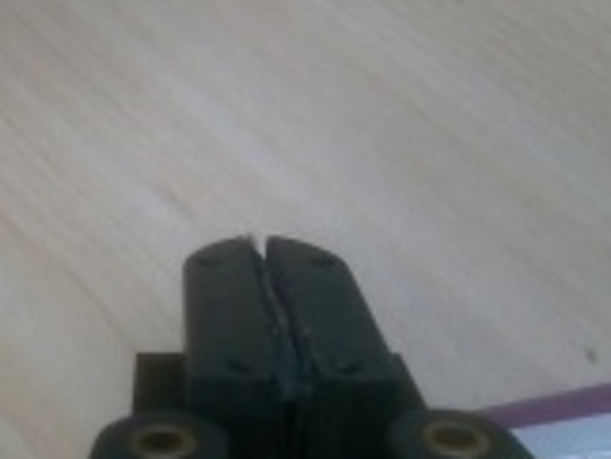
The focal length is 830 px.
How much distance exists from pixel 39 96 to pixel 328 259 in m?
0.074

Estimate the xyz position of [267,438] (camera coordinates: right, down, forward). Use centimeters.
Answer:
(-0.4, 2.0, 8.0)

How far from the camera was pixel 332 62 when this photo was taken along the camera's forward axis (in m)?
0.150

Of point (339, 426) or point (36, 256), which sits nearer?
point (339, 426)

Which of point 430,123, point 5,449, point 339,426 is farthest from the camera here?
point 430,123

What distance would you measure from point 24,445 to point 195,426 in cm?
6.4

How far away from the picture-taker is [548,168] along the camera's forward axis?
142 millimetres

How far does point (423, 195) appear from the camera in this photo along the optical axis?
140 millimetres

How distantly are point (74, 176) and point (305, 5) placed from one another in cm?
5.3

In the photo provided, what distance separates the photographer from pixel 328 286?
0.316 feet

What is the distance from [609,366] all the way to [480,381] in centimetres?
1.9

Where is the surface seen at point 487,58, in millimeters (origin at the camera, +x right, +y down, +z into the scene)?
(31, -29, 150)

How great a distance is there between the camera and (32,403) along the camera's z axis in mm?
127

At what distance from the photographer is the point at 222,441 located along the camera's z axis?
0.072m

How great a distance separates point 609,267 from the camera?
13.5 centimetres

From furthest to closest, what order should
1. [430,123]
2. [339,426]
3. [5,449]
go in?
[430,123]
[5,449]
[339,426]

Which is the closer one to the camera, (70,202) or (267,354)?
(267,354)

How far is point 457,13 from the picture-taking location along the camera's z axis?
0.153 metres

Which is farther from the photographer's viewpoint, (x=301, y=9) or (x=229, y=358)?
(x=301, y=9)

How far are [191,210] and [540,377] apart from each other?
0.200 feet

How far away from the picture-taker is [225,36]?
0.501 ft

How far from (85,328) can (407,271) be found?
5.3cm

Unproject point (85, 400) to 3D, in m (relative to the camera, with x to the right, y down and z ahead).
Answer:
(-0.035, 0.027, 0.128)
